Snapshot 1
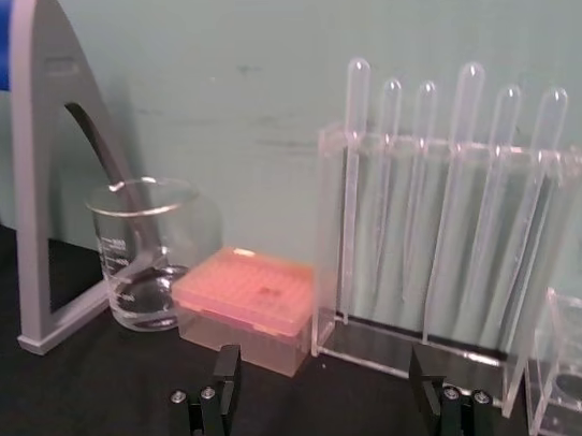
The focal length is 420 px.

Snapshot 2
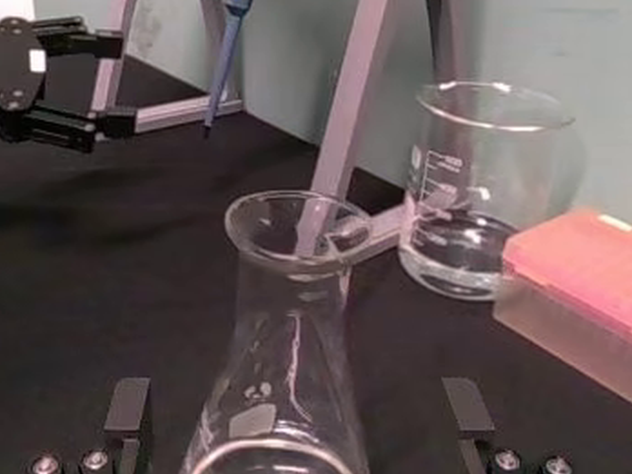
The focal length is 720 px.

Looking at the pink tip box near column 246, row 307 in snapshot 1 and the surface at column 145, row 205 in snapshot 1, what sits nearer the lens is the pink tip box near column 246, row 307 in snapshot 1.
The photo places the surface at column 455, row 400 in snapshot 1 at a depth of 13.3 cm.
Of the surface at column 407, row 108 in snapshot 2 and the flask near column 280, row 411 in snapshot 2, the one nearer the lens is the flask near column 280, row 411 in snapshot 2.
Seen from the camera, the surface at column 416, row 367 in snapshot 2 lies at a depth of 39.6 cm.
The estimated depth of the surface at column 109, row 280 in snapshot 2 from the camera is 43.5 cm.
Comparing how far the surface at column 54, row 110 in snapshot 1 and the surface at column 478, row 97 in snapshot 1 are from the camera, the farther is the surface at column 54, row 110 in snapshot 1.
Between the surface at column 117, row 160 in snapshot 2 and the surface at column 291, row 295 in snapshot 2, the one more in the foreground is the surface at column 291, row 295 in snapshot 2.
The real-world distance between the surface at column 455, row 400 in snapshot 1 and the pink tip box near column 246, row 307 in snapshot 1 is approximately 21.6 cm.
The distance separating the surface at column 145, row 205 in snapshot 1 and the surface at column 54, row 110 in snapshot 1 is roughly 11.1 cm.
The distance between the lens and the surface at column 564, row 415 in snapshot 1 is 27.7 cm.
